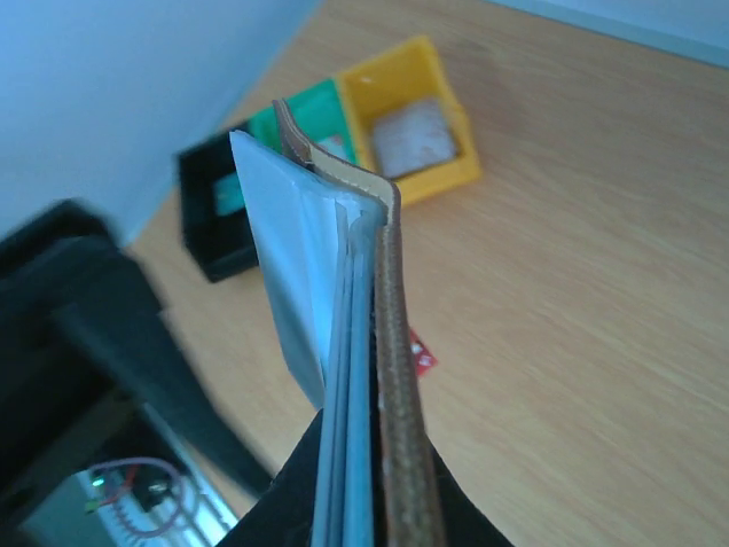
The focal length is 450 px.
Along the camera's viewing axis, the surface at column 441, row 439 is 45.4 cm out.
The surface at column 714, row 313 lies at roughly 40.8 cm from the camera.
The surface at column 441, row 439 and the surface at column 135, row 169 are 62.5 cm apart.
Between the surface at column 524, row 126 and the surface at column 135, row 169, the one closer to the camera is the surface at column 524, row 126.
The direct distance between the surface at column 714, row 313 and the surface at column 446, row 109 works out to 33.5 cm.
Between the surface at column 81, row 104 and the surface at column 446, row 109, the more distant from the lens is the surface at column 81, row 104.
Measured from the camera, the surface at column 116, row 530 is 54.4 cm away.
